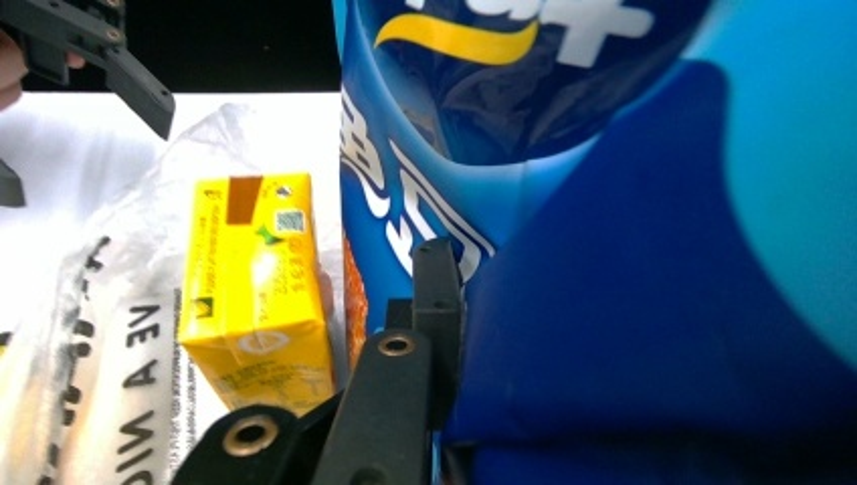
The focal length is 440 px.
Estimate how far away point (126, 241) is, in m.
0.21
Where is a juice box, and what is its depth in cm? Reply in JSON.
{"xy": [257, 294], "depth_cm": 13.1}
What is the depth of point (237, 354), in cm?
13.5
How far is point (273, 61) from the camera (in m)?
1.12
